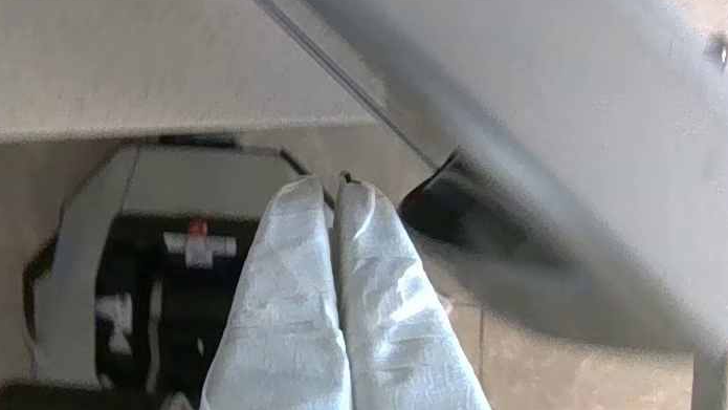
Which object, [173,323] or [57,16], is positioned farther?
[173,323]

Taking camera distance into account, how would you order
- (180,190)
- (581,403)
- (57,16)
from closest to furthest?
(57,16) < (180,190) < (581,403)

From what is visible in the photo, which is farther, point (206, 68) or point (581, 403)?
point (581, 403)

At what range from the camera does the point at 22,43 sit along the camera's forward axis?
0.366 meters

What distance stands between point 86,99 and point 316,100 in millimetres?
133

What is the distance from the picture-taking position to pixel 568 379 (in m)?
1.119

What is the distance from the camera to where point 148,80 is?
374 mm

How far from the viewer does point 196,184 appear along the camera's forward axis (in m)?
0.875

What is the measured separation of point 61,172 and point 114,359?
0.318 metres

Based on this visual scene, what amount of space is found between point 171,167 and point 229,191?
0.086 meters

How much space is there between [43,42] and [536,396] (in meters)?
0.994

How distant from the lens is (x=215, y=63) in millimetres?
375

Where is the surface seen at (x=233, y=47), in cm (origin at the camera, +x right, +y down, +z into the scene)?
(-7.5, -8.8, 37.4)

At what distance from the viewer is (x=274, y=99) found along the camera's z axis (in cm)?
38.0

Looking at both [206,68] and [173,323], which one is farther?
[173,323]

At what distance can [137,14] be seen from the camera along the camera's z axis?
36.8 cm

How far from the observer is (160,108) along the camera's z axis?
1.234ft

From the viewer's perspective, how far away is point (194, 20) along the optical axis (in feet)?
1.216

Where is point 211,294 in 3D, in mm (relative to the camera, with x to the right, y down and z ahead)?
(-210, 121, 889)

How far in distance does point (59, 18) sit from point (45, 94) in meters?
0.044

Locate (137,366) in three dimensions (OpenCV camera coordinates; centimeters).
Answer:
(-32.8, 23.3, 92.3)

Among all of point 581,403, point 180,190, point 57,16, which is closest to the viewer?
point 57,16

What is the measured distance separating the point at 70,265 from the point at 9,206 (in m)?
0.238
